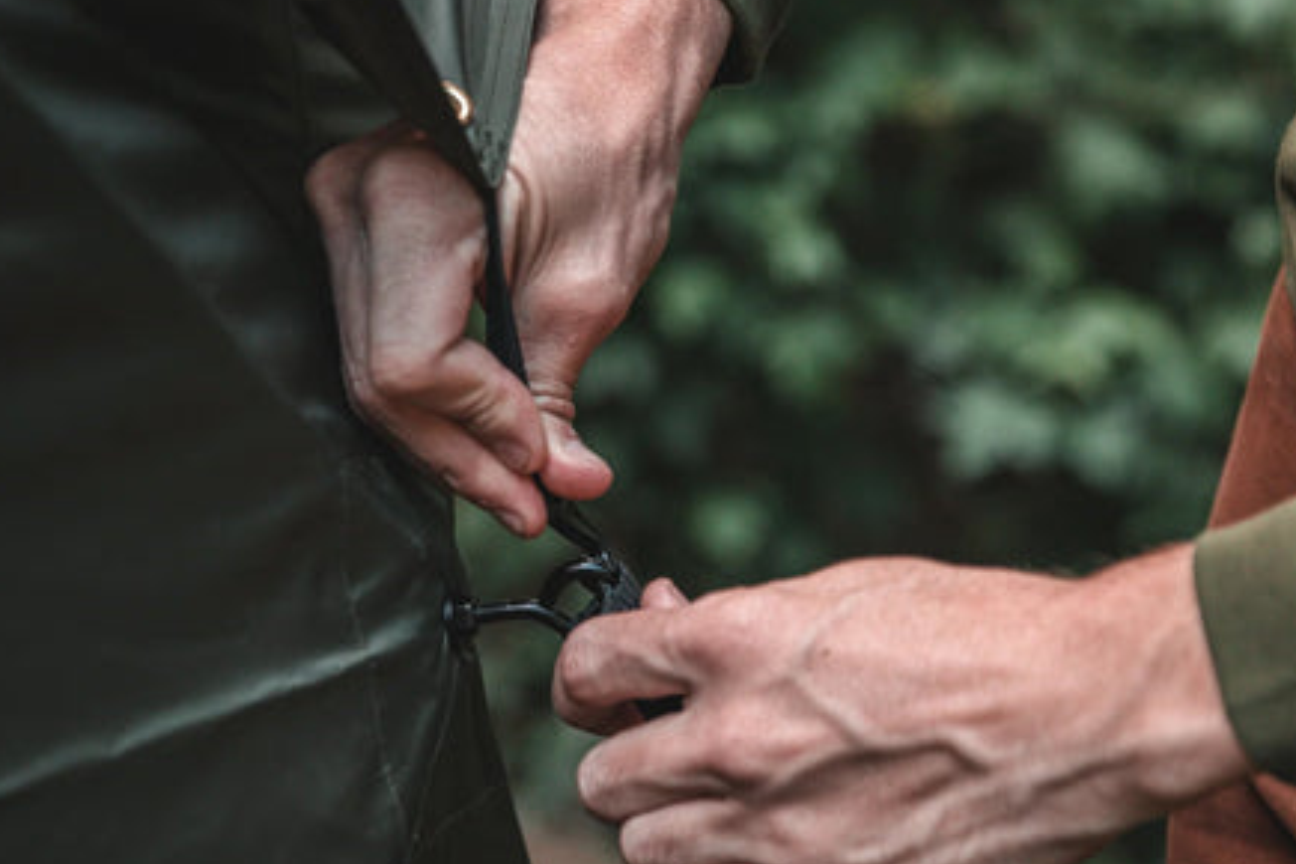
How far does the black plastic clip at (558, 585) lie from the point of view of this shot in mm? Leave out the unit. 787
